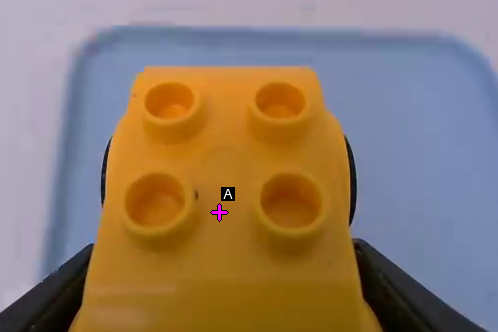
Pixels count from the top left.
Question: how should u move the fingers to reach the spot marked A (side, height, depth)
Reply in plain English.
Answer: Approximately 0.1 cm to the left, 2.8 cm up and 1.5 cm back.

